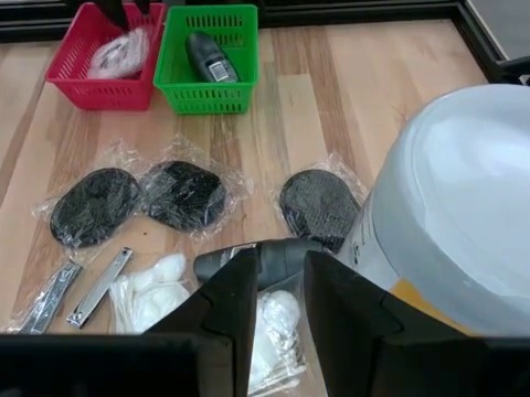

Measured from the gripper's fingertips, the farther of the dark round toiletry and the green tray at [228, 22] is the green tray.
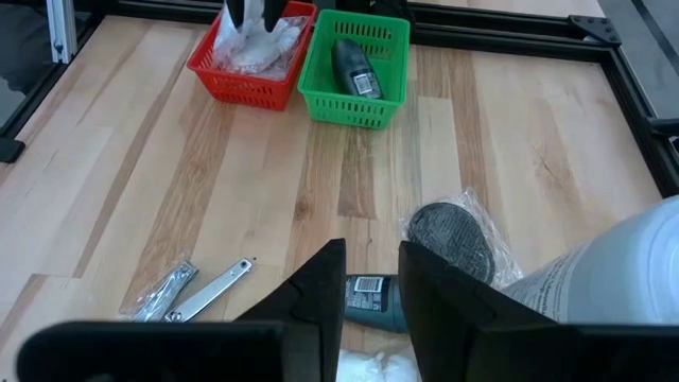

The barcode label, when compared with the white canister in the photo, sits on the left.
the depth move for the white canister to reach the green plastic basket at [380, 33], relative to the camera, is farther
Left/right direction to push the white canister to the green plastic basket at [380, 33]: left.
